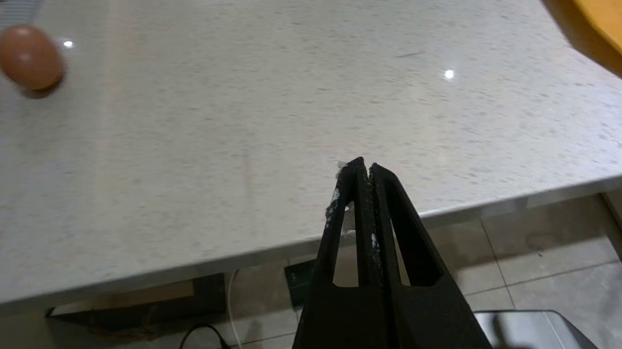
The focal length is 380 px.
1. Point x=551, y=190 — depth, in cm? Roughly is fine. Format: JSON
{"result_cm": 28}
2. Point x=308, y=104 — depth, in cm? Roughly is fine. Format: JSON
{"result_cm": 33}
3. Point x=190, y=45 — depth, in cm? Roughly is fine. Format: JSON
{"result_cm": 37}
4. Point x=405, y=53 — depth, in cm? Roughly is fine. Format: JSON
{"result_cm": 35}
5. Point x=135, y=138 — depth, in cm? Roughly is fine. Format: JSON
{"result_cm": 33}
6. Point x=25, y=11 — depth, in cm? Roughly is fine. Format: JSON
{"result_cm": 40}
